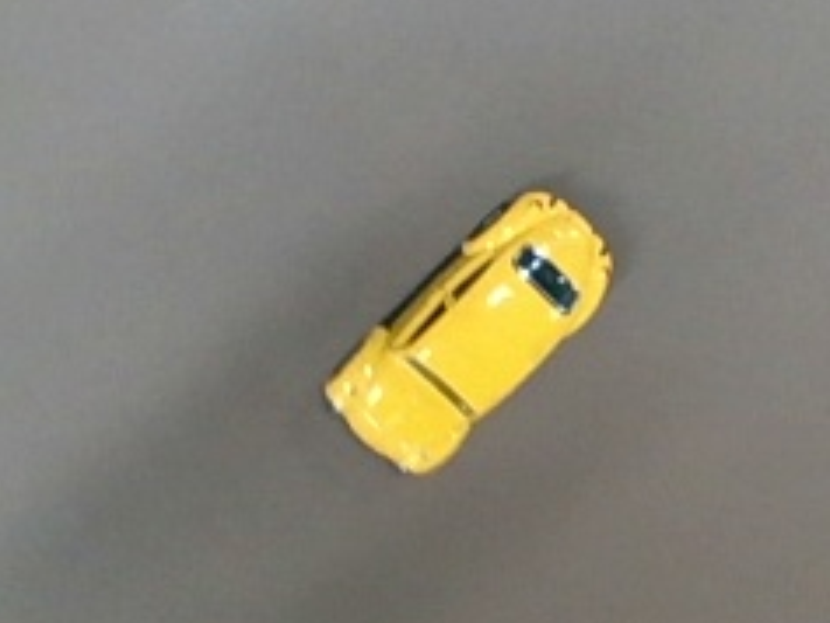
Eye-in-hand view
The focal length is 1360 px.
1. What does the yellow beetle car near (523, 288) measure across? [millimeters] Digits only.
49
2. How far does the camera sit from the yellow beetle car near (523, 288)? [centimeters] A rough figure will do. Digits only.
45
